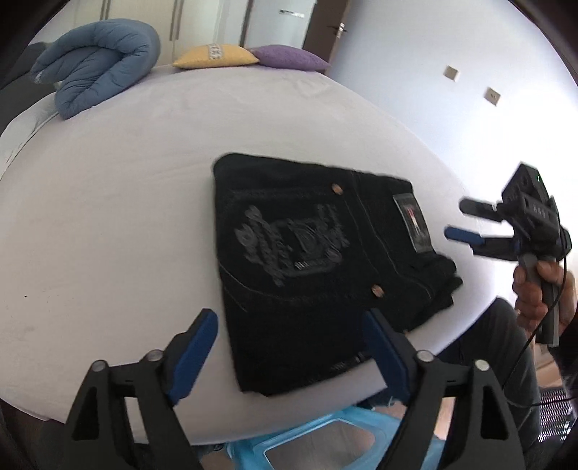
(1) which is nearer, the spot at pixel <153, 223> or the spot at pixel <340, 97>
Solution: the spot at pixel <153, 223>
(2) Is it the case that the spot at pixel <462, 313> is closer to the camera than the spot at pixel <308, 72>?
Solution: yes
(3) Measured from the camera, is the spot at pixel <149, 360> farther than the spot at pixel <305, 387>?
Solution: no
(4) How far off is the spot at pixel <149, 360> from the spot at pixel <340, 97>, in cm? Roughly is fine.
Solution: about 76 centimeters
(5) What's the depth to the spot at pixel <347, 78>, in cm? Roughly is fine.
Solution: about 156 centimeters
(6) Distance between the spot at pixel <308, 72> and the spot at pixel <347, 78> please
In cm, please. Roughly is fine.
Solution: about 115 centimeters
